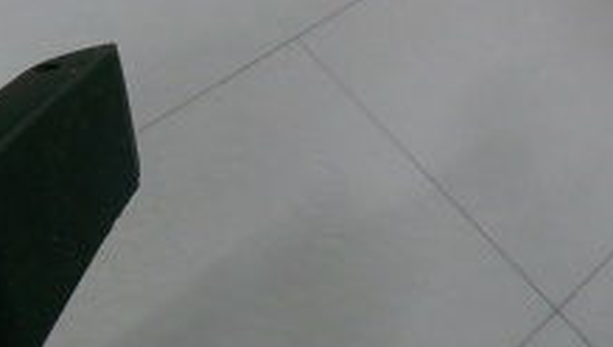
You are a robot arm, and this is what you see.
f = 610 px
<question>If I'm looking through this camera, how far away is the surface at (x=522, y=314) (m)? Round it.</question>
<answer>0.13 metres.</answer>
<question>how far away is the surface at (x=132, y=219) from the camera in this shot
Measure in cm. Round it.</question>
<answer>14 centimetres.</answer>
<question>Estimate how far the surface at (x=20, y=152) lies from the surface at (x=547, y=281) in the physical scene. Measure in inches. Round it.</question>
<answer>4 inches.</answer>
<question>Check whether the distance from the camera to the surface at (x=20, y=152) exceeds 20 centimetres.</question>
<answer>Nope.</answer>
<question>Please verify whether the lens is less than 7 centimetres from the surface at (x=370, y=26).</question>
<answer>Nope.</answer>
